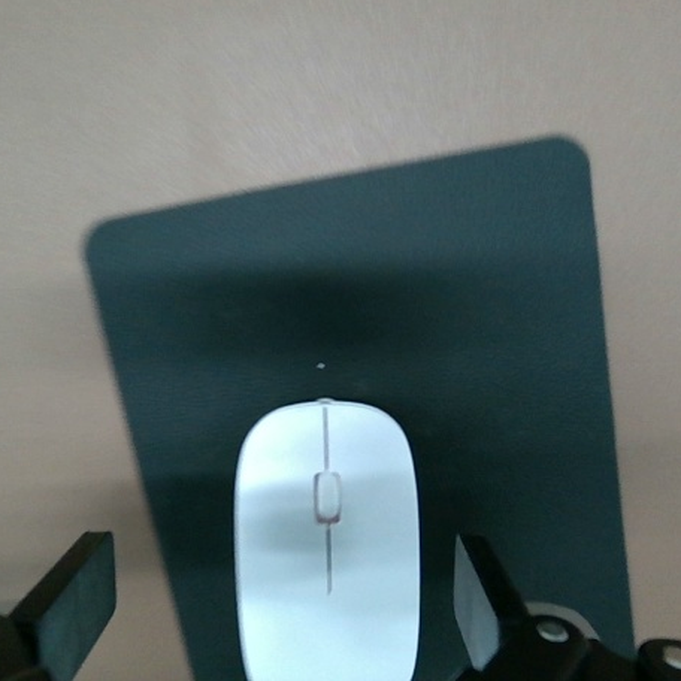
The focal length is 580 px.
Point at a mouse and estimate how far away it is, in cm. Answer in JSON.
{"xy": [326, 486], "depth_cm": 18.1}
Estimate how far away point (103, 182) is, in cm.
18.1
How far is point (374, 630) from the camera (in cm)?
18.7
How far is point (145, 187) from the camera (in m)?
0.182
